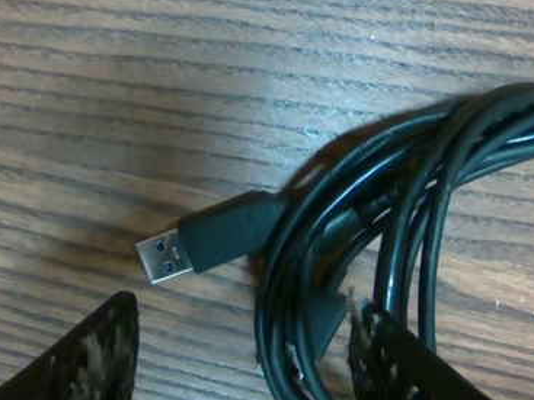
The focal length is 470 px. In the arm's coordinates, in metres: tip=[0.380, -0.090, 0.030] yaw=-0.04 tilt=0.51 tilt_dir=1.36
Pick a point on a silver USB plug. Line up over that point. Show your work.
Silver USB plug: pixel (200, 245)
Where the gripper would land: (235, 280)
Offset right in the image ≈ -0.010 m
Offset up in the image ≈ 0.011 m
Image right, in the arm's axes = (cos(yaw), sin(yaw)) = (cos(-0.04), sin(-0.04)) = (0.999, -0.040)
Image up, in the arm's axes = (-sin(yaw), cos(yaw)) = (0.040, 0.999)
Move = offset right * image right + offset up * image up = -0.010 * (0.999, -0.040) + 0.011 * (0.040, 0.999) = (-0.010, 0.011) m
New position = tip + move = (0.380, -0.090) + (-0.010, 0.011) = (0.370, -0.079) m
Length of the move = sqrt((-0.010)^2 + 0.011^2) = 0.015 m
Lined up to begin with (within 0.02 m)? 0.015 < 0.02, so yes
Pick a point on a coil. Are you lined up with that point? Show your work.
Coil: pixel (460, 150)
Where the gripper would land: (235, 280)
Offset right in the image ≈ 0.053 m
Offset up in the image ≈ 0.036 m
Image right, in the arm's axes = (cos(yaw), sin(yaw)) = (cos(-0.04), sin(-0.04)) = (0.999, -0.040)
Image up, in the arm's axes = (-sin(yaw), cos(yaw)) = (0.040, 0.999)
Move = offset right * image right + offset up * image up = 0.053 * (0.999, -0.040) + 0.036 * (0.040, 0.999) = (0.054, 0.034) m
New position = tip + move = (0.380, -0.090) + (0.054, 0.034) = (0.434, -0.056) m
Length of the move = sqrt(0.054^2 + 0.034^2) = 0.064 m
Lined up (within 0.02 m)? 0.064 >= 0.02, so no
